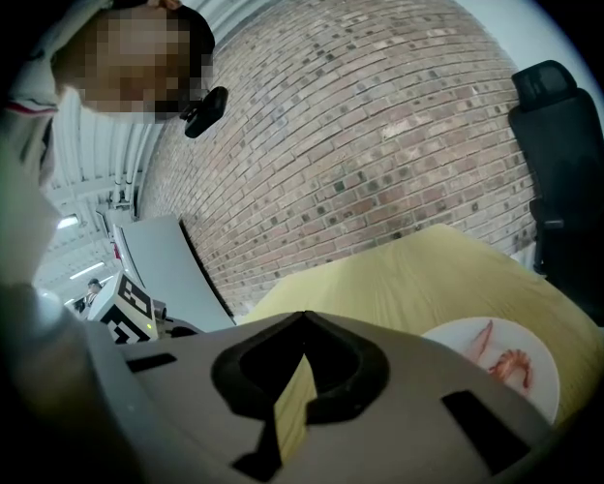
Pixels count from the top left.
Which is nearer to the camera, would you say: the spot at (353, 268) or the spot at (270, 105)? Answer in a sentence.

The spot at (353, 268) sits closer.

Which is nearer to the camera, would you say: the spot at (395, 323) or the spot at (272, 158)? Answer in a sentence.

The spot at (395, 323) sits closer.

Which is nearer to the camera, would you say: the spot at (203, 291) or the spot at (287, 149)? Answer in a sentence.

The spot at (287, 149) sits closer.

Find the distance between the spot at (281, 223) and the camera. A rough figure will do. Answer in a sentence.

That's 760 millimetres.

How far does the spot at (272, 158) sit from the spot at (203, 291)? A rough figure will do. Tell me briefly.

Estimated: 1228 millimetres.

